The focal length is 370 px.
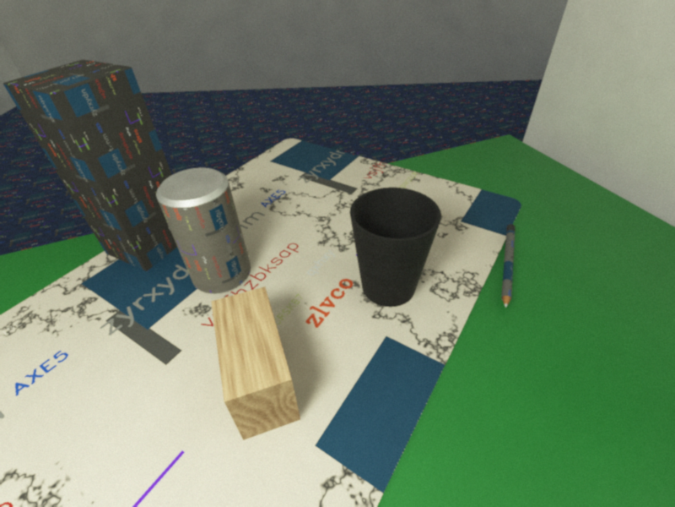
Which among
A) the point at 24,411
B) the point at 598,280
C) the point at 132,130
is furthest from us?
the point at 598,280

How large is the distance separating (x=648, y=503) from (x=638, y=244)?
30.6 centimetres

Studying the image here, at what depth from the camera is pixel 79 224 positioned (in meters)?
2.031

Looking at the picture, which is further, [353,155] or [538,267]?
[353,155]

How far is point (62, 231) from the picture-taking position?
1985mm

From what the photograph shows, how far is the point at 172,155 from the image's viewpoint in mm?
2598

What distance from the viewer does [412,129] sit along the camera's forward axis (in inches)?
109.78

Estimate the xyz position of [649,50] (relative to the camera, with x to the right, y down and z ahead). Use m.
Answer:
(0.412, -0.268, 0.490)

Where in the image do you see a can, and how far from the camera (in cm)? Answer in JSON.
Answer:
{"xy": [206, 228], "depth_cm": 34.5}

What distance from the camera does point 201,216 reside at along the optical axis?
335mm

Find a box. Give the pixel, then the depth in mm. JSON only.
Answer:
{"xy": [102, 153], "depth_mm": 350}

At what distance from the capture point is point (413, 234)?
38.6cm

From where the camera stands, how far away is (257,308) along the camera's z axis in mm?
307

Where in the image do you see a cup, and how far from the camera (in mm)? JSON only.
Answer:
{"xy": [392, 258], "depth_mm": 326}

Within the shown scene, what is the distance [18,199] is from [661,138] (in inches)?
115.75

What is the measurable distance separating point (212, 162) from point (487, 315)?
244.7 cm

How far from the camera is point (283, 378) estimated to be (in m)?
0.259

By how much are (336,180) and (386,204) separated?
214mm

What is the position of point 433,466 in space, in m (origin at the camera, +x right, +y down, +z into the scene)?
(0.071, 0.158, 0.276)

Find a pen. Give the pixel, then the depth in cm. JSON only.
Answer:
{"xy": [508, 265], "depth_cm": 41.1}

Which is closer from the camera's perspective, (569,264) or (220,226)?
(220,226)
